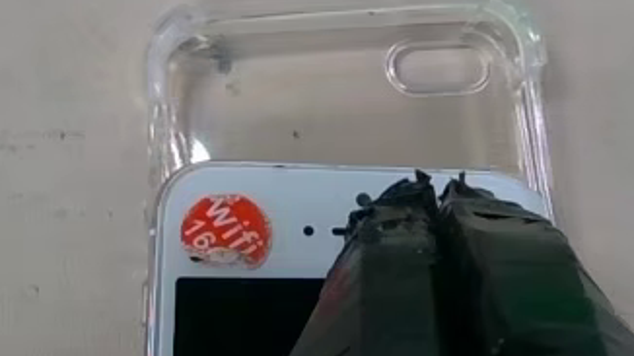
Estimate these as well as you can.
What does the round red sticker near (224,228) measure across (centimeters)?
Somewhere near 1.1 cm.
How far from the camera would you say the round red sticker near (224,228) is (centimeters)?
The round red sticker near (224,228) sits about 9.3 cm away.
